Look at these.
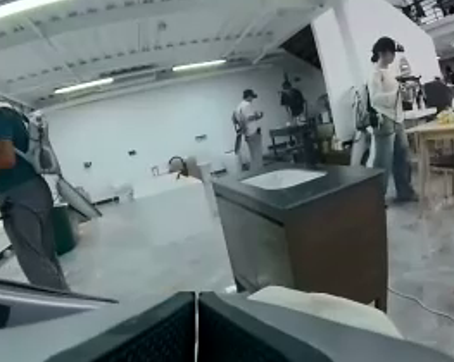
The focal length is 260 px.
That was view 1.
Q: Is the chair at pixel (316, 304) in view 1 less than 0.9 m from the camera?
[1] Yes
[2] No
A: 1
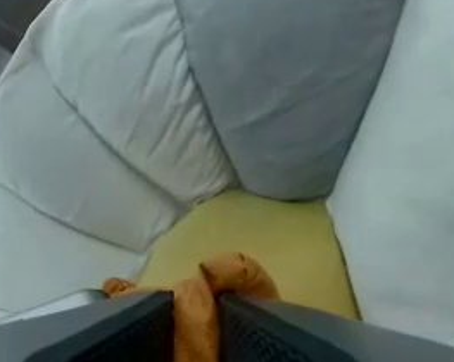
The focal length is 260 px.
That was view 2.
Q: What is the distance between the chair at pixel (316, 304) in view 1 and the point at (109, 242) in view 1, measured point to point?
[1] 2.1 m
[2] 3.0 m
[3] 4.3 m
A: 2
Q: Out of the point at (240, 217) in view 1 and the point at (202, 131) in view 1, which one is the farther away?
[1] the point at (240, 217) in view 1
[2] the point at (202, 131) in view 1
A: 2
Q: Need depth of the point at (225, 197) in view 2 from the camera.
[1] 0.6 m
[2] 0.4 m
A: 2
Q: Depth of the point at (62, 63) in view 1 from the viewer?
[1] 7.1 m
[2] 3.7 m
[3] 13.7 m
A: 2
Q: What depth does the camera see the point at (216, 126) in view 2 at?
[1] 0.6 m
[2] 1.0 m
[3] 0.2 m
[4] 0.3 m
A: 4
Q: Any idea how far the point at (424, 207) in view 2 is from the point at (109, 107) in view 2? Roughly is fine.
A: 0.3 m
